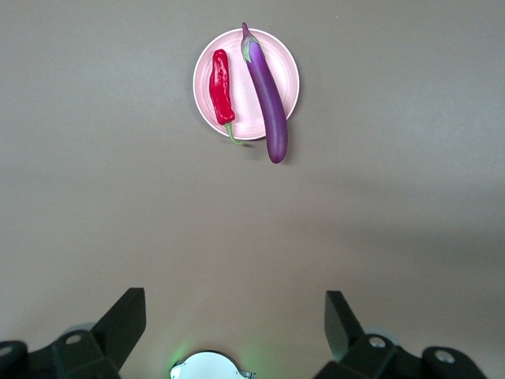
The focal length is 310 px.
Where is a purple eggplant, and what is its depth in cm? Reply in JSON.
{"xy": [271, 103], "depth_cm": 52.9}
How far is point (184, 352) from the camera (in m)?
0.73
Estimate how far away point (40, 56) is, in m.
0.60
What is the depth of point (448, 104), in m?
0.58
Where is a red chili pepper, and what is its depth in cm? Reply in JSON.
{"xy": [219, 75], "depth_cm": 55.6}
